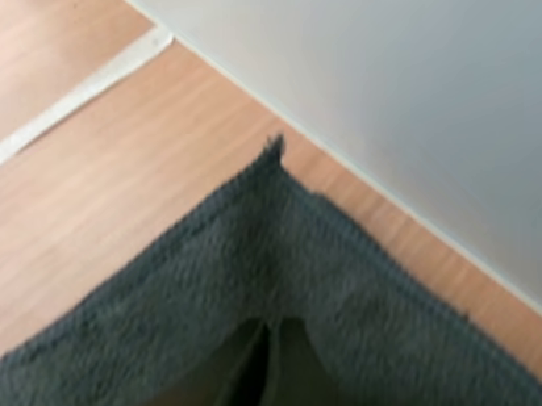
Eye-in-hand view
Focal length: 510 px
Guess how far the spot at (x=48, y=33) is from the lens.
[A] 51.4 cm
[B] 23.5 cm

B

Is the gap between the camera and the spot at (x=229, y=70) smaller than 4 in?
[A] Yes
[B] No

B

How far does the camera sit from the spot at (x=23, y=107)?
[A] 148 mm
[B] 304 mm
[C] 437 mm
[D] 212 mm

D

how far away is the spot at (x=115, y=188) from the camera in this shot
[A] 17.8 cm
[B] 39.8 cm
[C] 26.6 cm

A

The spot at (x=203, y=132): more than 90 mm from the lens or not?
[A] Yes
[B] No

A

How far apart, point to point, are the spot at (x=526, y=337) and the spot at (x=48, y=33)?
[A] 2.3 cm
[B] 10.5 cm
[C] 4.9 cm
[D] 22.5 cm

D

